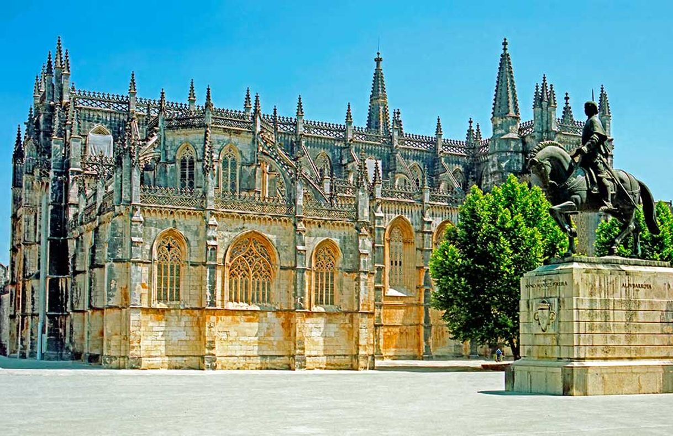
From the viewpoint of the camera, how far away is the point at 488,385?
33.1m

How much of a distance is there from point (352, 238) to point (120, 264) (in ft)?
42.0

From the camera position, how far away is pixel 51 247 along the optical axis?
62.5 metres

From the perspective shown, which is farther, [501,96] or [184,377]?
[501,96]

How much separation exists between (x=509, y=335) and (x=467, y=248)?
5449 mm

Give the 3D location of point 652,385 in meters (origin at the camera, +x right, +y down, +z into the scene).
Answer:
(8.87, 4.71, 25.92)

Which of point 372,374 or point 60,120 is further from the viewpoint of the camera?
point 60,120

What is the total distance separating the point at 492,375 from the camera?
43.5 meters

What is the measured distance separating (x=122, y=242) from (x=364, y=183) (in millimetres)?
14758

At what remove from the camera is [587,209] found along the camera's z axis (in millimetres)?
26703

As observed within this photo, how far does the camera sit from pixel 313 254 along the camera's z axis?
164ft

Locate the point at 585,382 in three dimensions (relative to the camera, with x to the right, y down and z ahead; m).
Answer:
(6.68, 4.41, 24.69)

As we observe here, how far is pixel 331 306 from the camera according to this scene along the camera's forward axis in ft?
165

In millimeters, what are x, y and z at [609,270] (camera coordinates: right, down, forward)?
(7612, 1458, 25750)

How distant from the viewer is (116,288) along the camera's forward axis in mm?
46219

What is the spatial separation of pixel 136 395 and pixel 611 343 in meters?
13.9

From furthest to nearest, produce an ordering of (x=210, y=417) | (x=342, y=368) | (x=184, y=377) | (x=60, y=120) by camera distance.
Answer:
(x=60, y=120) > (x=342, y=368) > (x=184, y=377) > (x=210, y=417)

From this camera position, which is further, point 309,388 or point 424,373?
point 424,373

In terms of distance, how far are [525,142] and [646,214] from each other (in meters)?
46.8

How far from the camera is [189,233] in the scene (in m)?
47.3

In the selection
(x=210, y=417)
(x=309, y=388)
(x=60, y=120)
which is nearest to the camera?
(x=210, y=417)

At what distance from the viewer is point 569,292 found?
82.6ft

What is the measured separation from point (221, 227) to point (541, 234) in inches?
691
